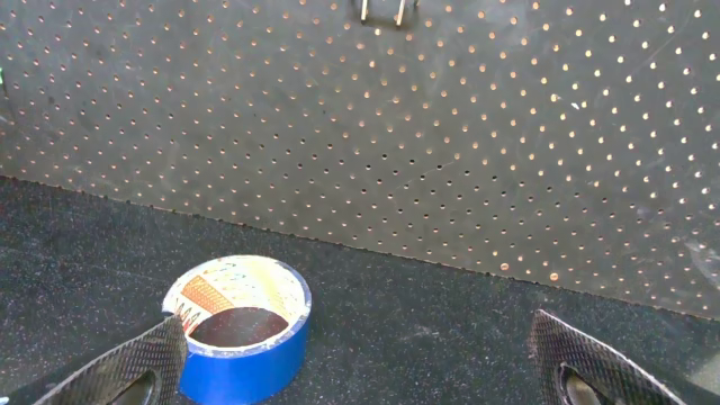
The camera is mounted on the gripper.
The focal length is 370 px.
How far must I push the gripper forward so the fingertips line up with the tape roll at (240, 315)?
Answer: about 13.8 cm
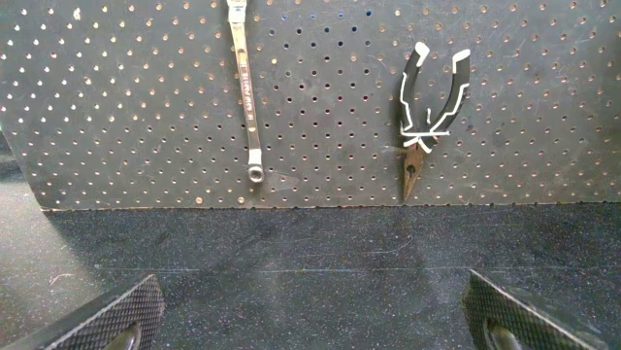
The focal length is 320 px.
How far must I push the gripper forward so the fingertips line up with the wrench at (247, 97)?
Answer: about 23.9 cm
